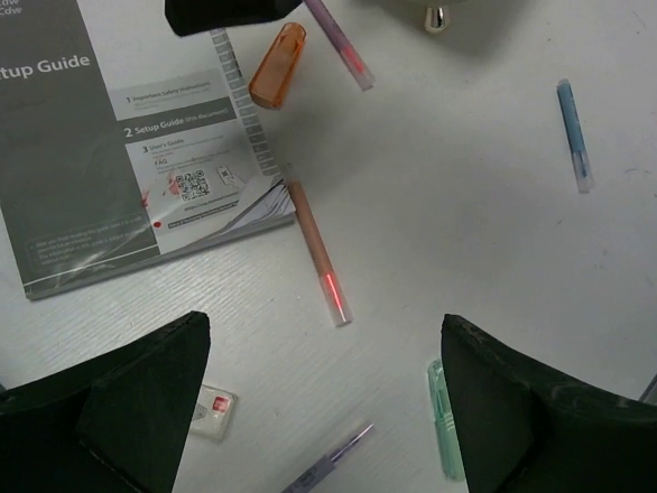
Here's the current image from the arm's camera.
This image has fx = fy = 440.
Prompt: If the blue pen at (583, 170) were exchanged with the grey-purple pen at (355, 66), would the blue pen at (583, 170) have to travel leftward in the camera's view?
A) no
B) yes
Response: B

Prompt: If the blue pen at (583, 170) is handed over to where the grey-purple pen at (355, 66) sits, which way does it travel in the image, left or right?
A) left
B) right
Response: A

